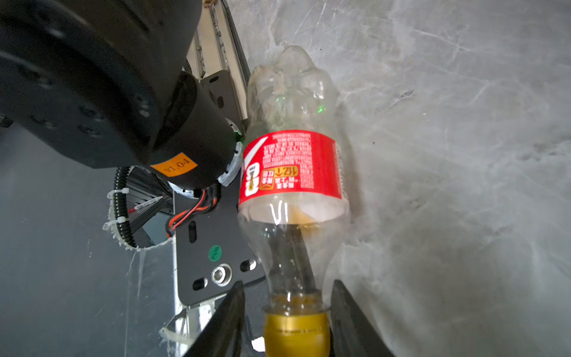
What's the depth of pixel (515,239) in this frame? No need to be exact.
about 11cm
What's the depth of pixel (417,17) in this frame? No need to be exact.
about 19cm
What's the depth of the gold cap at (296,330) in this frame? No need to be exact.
about 7cm
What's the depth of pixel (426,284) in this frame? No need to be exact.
about 11cm
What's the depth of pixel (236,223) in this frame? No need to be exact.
about 14cm
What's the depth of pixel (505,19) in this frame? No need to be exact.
about 16cm
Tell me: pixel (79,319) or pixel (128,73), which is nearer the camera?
pixel (128,73)
